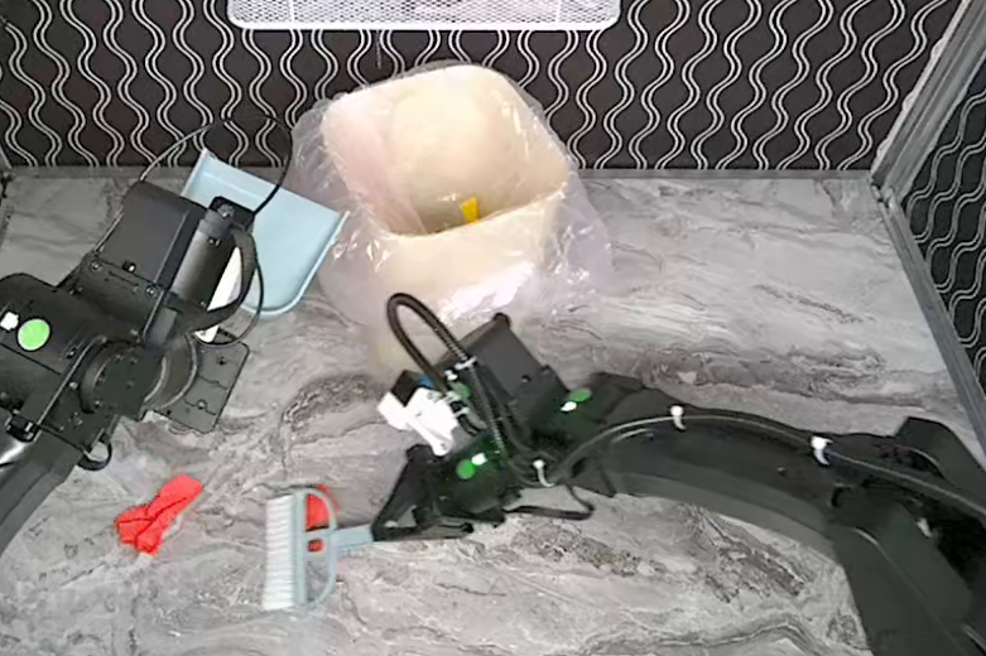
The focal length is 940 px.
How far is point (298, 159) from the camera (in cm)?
90.8
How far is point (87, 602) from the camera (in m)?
0.89
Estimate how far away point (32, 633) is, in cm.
86.8
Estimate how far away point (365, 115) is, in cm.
93.4
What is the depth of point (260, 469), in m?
0.97
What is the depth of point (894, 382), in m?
1.04
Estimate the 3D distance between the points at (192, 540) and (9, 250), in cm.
46.3
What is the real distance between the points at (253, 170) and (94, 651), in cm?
46.5
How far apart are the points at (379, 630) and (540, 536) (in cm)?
18.1
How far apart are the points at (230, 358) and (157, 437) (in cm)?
41.5
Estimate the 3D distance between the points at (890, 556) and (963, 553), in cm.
6.7
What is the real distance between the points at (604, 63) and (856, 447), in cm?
72.4
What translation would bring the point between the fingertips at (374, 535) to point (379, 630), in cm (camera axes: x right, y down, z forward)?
0.4, 9.7, 3.4
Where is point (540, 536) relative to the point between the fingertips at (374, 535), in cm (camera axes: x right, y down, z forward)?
16.1, 2.6, 9.0
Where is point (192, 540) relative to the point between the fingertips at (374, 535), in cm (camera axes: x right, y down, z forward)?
-17.9, 2.9, 8.7
